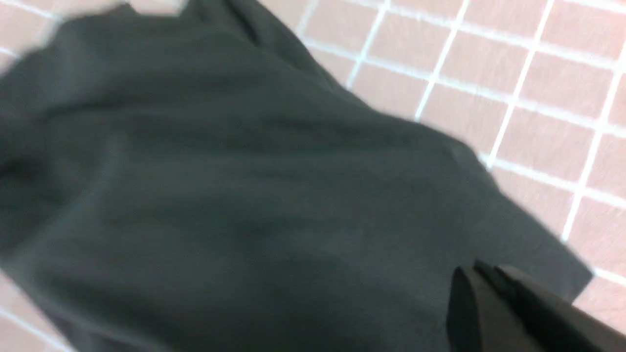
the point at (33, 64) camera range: 32cm
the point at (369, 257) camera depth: 25cm
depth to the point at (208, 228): 26cm
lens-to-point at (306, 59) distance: 29cm
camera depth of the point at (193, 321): 25cm
